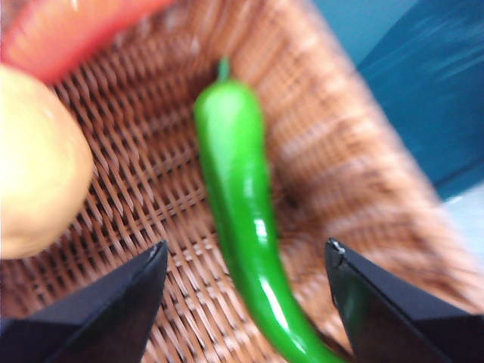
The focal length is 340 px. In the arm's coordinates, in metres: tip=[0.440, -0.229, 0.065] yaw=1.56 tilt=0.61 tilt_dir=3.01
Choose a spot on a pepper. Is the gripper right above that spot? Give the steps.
Pepper: pixel (243, 218)
Going straight down, the gripper lands at: (245, 252)
Gap right in the image ≈ -0.001 m
Gap up in the image ≈ 0.014 m
Image right, in the arm's axes = (cos(yaw), sin(yaw)) = (cos(1.56), sin(1.56)) = (0.011, 1.000)
Image up, in the arm's axes = (-sin(yaw), cos(yaw)) = (-1.000, 0.011)
Move = gap right · image right + gap up · image up = -0.001 · (0.011, 1.000) + 0.014 · (-1.000, 0.011) = (-0.014, -0.001) m
Goal = tip + move = (0.440, -0.229) + (-0.014, -0.001) = (0.426, -0.230) m
Distance to move = √((-0.014)² + (-0.001)²) = 0.014 m
Lined up (within 0.02 m)? 0.014 < 0.02, so yes
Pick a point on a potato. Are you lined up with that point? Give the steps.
Potato: pixel (34, 166)
Going straight down, the gripper lands at: (245, 252)
Gap right in the image ≈ -0.074 m
Gap up in the image ≈ 0.028 m
Image right, in the arm's axes = (cos(yaw), sin(yaw)) = (cos(1.56), sin(1.56)) = (0.011, 1.000)
Image up, in the arm's axes = (-sin(yaw), cos(yaw)) = (-1.000, 0.011)
Move = gap right · image right + gap up · image up = -0.074 · (0.011, 1.000) + 0.028 · (-1.000, 0.011) = (-0.029, -0.074) m
Goal = tip + move = (0.440, -0.229) + (-0.029, -0.074) = (0.411, -0.303) m
Distance to move = √((-0.029)² + (-0.074)²) = 0.079 m
Lined up (within 0.02 m)? 0.079 ≥ 0.02, so no
